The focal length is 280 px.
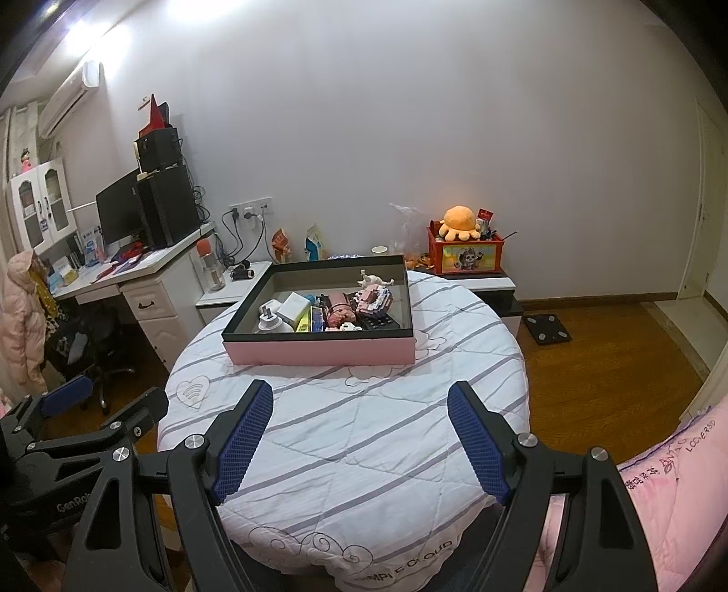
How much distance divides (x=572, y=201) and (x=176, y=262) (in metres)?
2.052

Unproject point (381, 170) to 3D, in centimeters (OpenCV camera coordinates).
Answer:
(10.5, -65.6, 118.6)

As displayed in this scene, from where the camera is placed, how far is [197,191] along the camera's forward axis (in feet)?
4.127

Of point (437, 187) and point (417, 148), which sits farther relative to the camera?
point (437, 187)

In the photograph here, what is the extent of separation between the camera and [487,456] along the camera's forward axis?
0.077 meters

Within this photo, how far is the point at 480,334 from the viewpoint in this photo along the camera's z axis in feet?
1.317

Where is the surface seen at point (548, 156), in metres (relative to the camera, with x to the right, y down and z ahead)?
(0.973, -0.800, 1.029)

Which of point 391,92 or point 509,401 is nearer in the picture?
point 509,401

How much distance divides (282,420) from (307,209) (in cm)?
119.1

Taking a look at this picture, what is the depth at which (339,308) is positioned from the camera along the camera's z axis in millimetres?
430

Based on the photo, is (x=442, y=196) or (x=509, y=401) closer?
(x=509, y=401)

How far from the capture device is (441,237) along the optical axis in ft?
3.954

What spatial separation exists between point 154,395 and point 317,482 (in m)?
0.191

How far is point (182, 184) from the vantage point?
1.102m

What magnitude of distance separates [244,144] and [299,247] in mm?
627

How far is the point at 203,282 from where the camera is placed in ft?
4.091

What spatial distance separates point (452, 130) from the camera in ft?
3.419
